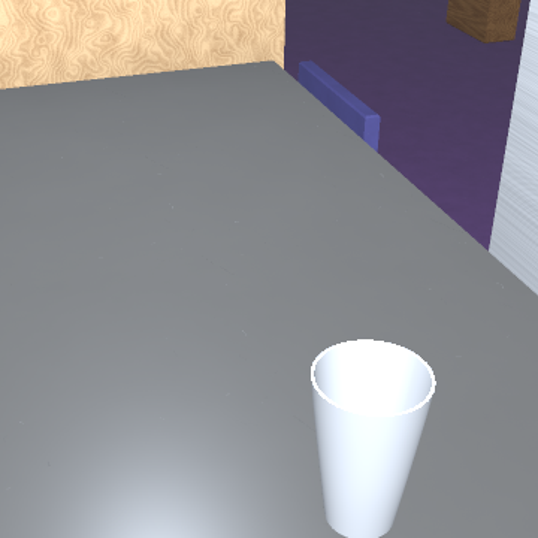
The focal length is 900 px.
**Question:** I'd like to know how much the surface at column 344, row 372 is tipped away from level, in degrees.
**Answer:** 84

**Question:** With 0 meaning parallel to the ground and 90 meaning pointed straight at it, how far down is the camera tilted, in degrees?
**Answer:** 31

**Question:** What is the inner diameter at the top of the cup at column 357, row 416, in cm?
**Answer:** 4.8

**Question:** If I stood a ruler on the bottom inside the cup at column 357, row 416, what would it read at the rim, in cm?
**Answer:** 7.5

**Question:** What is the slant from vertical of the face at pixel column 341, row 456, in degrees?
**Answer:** 7

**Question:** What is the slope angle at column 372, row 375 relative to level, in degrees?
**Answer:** 83

